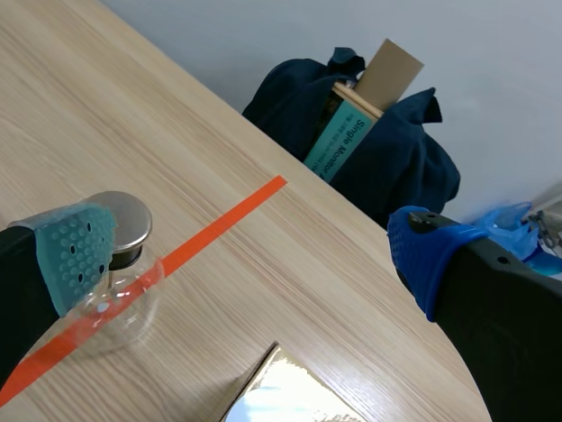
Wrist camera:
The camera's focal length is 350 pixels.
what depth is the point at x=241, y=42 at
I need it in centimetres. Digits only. 92.4
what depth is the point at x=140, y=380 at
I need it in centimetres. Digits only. 32.4
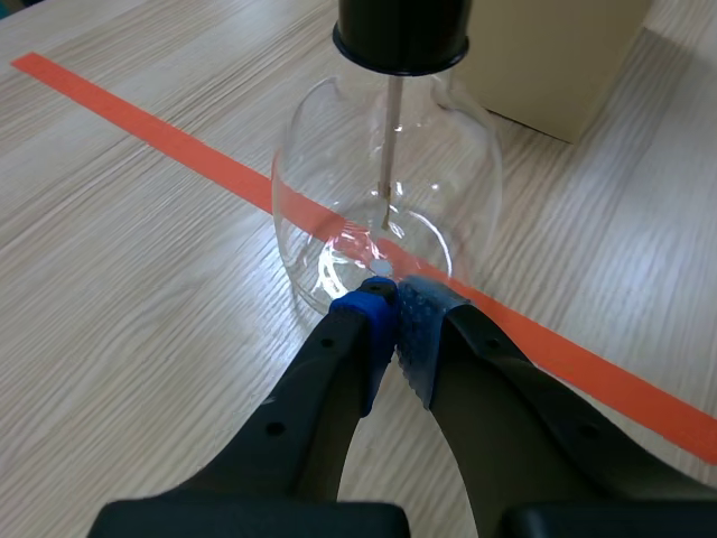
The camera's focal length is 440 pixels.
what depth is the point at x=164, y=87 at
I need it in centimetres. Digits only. 30.1
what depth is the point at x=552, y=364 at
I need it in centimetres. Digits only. 19.5
